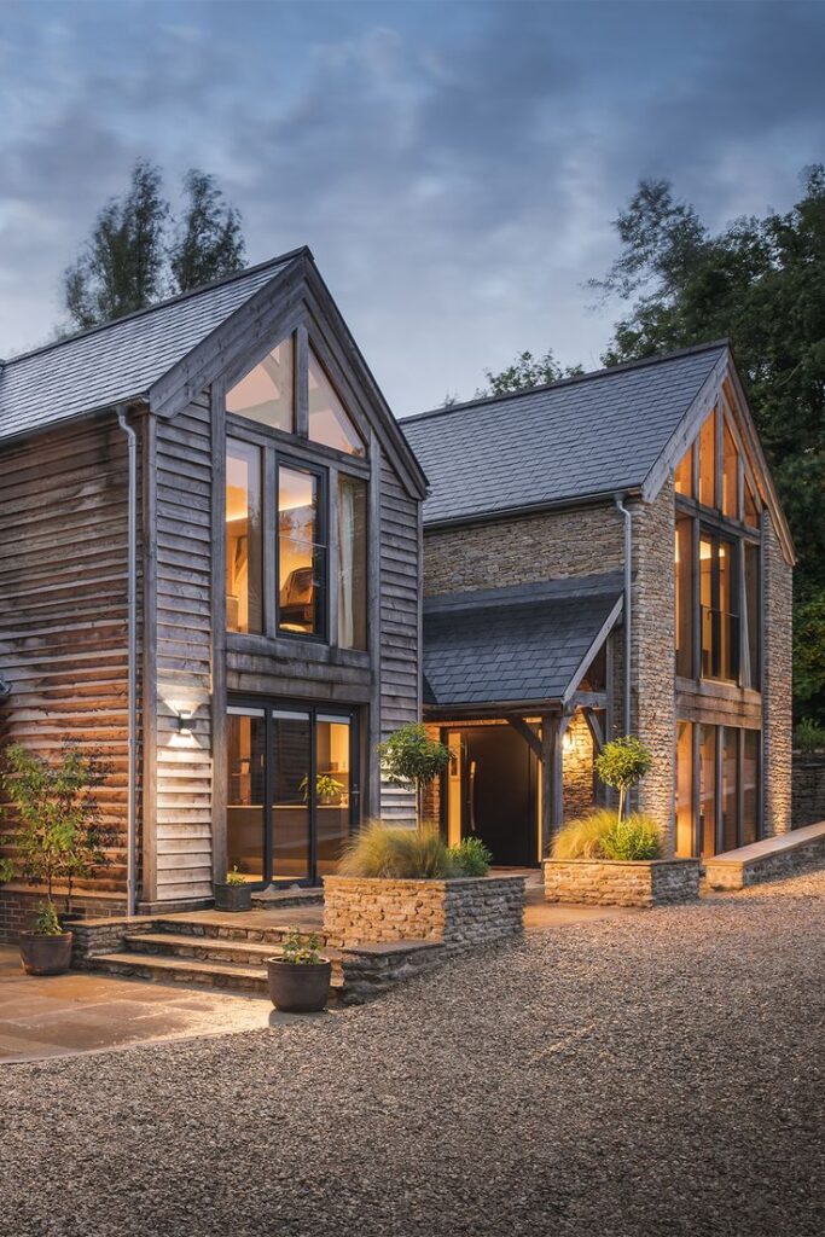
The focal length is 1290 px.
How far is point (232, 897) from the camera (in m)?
13.164
